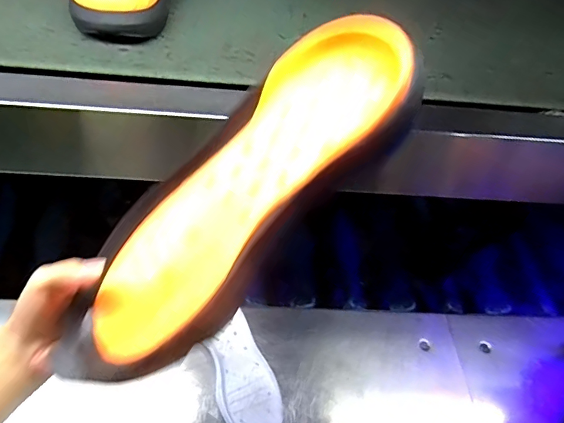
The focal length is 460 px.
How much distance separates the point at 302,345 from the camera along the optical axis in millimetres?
739

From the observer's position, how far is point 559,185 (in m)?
0.831

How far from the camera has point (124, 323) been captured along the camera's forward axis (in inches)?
11.81

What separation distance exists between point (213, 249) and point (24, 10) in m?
0.365

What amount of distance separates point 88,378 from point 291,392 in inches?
18.51

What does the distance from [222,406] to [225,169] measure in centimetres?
44.5

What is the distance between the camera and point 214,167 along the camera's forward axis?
329 mm

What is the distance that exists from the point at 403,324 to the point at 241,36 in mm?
534

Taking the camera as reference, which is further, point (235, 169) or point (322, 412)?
point (322, 412)

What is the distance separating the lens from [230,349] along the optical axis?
2.241ft

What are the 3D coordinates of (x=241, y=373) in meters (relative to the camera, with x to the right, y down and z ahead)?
(-0.062, 0.242, 0.669)

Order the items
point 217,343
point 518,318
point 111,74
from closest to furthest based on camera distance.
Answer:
point 111,74, point 217,343, point 518,318

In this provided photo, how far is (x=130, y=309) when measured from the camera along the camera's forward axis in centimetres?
30.6

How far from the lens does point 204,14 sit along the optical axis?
1.699 feet

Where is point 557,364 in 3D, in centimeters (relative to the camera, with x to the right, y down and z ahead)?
(44.7, 25.2, 79.8)

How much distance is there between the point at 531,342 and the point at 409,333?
0.675 ft

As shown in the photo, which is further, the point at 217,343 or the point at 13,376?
the point at 217,343

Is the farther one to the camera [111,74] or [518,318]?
[518,318]

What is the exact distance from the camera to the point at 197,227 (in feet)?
1.041

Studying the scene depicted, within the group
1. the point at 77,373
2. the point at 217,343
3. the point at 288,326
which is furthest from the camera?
the point at 288,326

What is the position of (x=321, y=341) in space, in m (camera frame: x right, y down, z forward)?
(0.061, 0.212, 0.749)

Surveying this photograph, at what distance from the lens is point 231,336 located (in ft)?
2.272

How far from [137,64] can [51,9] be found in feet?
0.416
